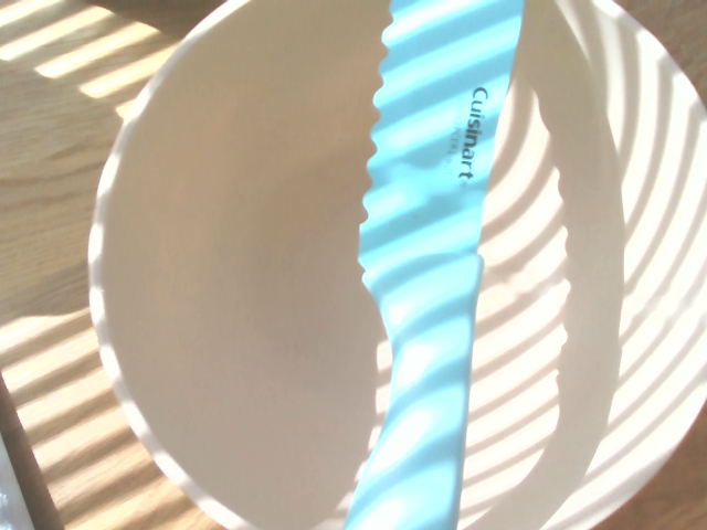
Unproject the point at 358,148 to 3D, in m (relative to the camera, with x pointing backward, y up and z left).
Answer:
(-0.287, 0.047, -0.002)

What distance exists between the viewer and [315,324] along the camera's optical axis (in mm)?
280

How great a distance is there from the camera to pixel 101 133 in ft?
0.984

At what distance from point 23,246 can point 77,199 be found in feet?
0.098

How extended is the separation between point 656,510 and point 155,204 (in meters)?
0.223

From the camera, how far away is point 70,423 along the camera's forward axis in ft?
0.908

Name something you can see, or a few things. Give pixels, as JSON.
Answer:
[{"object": "knife", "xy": [431, 276]}, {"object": "white bowl", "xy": [220, 309]}]

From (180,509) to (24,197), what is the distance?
0.149m

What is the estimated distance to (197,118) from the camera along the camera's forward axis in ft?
0.814

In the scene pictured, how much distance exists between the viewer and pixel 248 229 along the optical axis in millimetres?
281

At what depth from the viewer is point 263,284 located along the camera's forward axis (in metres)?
0.280

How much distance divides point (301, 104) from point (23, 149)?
0.420 ft

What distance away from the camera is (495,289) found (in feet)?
0.925

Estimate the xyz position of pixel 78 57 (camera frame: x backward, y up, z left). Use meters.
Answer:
(-0.306, 0.091, 0.125)

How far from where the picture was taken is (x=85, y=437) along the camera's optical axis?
0.905 ft
